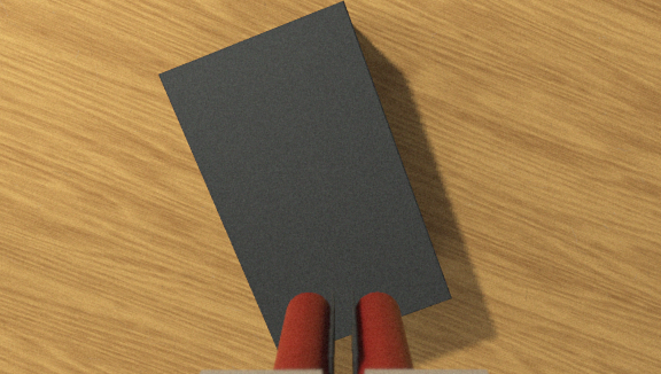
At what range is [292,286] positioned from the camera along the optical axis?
313mm

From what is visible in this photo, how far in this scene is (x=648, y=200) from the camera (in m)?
0.363

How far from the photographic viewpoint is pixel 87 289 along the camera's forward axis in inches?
14.69

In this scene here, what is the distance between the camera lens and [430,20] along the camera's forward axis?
345mm

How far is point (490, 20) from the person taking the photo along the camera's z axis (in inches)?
13.58

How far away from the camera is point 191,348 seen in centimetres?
38.0

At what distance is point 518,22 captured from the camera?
0.345 metres

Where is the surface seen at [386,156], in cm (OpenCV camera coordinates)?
(2.8, -1.5, 30.1)

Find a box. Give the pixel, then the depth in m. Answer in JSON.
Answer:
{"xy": [306, 170], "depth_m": 0.303}

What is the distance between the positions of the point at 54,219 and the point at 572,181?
31.6cm

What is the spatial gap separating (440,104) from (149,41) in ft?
0.568

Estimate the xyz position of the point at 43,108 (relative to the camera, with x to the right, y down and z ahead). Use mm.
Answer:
(-169, -46, 354)

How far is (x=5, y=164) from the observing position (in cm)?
36.0
